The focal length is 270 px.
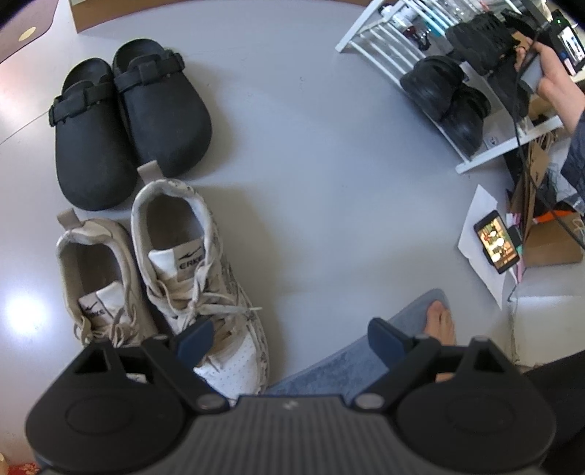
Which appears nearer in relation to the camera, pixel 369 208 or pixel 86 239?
pixel 86 239

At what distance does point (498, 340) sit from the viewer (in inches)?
22.67

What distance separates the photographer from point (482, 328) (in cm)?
54.5

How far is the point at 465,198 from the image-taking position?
1.853 feet

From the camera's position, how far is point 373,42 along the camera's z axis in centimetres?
53.2

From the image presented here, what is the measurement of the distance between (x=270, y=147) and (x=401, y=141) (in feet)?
0.971

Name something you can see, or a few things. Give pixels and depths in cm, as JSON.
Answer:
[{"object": "smooth grey floor", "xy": [311, 164], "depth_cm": 42.0}]

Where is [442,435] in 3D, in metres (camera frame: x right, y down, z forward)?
(0.035, 0.041, 0.045)

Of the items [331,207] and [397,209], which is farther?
[397,209]

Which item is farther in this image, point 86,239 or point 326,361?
point 326,361

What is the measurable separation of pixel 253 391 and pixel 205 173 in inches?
11.81

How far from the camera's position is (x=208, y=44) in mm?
380

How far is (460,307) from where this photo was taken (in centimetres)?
51.6

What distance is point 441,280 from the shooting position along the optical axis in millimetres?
499

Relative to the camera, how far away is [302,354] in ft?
1.249

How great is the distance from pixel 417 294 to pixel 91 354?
0.505 m

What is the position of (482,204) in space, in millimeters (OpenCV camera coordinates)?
(511, -142, 587)

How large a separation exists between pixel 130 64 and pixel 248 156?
0.750 ft
